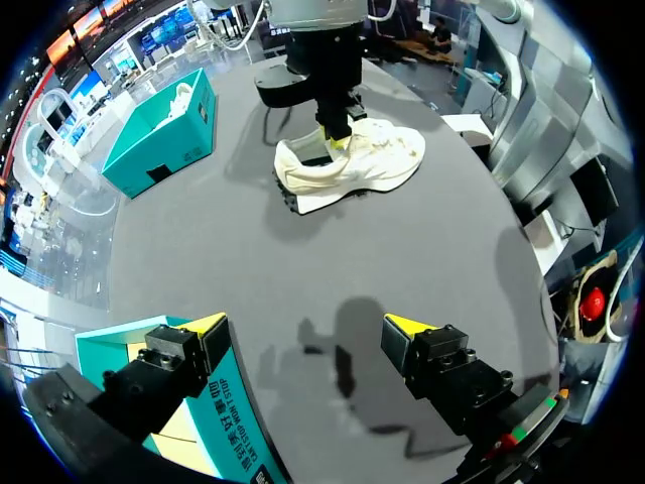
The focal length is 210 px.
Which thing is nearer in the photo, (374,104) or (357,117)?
(357,117)

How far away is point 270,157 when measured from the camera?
16.55 inches

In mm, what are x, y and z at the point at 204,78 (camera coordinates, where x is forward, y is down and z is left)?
(469, -523, 355)

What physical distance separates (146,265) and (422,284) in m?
0.535

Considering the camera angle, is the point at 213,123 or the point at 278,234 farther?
the point at 213,123

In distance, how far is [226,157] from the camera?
1.444ft

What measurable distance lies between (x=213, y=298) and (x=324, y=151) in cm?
31.0

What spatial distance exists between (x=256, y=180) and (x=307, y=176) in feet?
0.502

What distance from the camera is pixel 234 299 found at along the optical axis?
1.030ft

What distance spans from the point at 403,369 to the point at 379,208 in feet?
0.992

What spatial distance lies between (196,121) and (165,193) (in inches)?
7.49

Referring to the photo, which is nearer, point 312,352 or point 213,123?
point 312,352

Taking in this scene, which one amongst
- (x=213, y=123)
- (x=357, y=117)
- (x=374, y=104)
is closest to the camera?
(x=357, y=117)

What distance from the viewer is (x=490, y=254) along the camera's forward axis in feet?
0.955

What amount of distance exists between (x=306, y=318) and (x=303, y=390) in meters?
0.112

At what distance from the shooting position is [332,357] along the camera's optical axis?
0.268m

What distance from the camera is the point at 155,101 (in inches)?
18.88

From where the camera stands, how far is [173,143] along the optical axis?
377 mm

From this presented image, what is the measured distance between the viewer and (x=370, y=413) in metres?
0.225

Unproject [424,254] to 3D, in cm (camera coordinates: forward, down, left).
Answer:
(30.9, 2.3, -17.7)

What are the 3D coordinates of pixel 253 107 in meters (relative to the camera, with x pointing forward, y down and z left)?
(0.518, -0.387, 0.177)

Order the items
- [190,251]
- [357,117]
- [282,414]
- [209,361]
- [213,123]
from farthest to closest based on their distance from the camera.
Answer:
[213,123] → [190,251] → [282,414] → [357,117] → [209,361]

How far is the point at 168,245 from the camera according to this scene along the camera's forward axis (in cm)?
36.8
